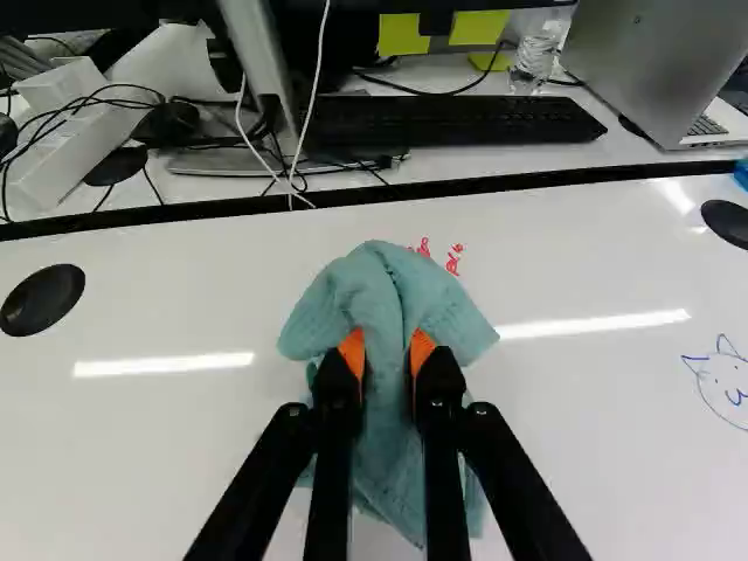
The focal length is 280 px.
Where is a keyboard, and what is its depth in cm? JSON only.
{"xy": [456, 120], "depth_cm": 39.9}
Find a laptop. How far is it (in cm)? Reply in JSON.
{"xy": [666, 70], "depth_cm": 37.2}
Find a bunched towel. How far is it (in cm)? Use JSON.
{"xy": [380, 282], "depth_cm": 14.3}
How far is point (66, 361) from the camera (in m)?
0.248
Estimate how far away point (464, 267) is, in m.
0.309
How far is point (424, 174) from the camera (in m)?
0.384
